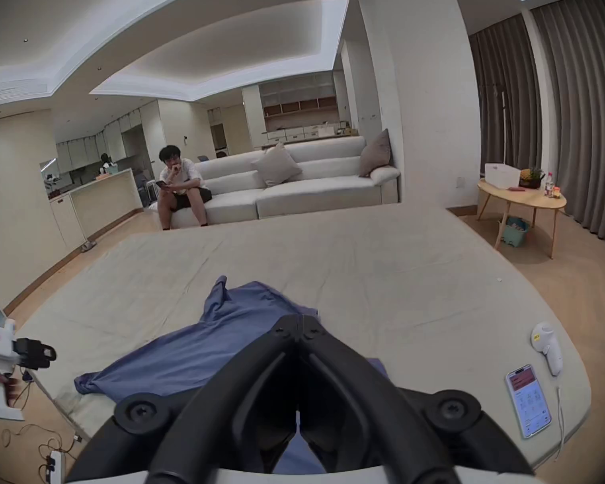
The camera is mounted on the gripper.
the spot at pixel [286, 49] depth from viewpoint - 11.1 ft
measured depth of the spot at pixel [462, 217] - 5.9 ft
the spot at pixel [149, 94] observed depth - 10.7 ft
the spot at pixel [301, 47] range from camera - 10.9 ft
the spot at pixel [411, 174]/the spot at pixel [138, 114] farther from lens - the spot at pixel [138, 114]
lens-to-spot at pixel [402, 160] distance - 5.5 ft
